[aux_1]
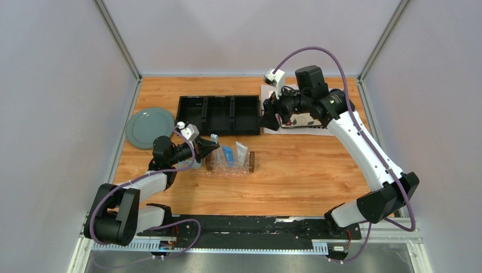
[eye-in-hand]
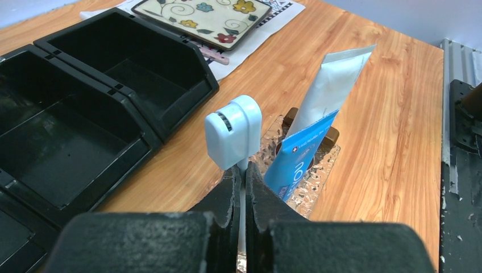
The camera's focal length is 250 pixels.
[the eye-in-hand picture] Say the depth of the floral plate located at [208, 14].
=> about 0.497 metres
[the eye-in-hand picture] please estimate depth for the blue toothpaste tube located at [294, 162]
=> about 0.158 metres
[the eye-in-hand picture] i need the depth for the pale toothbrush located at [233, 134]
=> about 0.096 metres
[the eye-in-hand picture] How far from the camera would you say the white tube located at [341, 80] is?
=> about 0.165 metres
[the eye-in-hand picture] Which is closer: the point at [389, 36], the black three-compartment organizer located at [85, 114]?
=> the black three-compartment organizer located at [85, 114]
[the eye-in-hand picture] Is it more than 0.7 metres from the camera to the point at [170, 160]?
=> no
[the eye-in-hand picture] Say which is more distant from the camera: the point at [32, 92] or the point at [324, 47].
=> the point at [324, 47]
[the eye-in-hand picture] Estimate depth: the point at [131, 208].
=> about 0.260 metres
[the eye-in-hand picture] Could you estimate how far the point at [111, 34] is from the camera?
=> about 0.347 metres
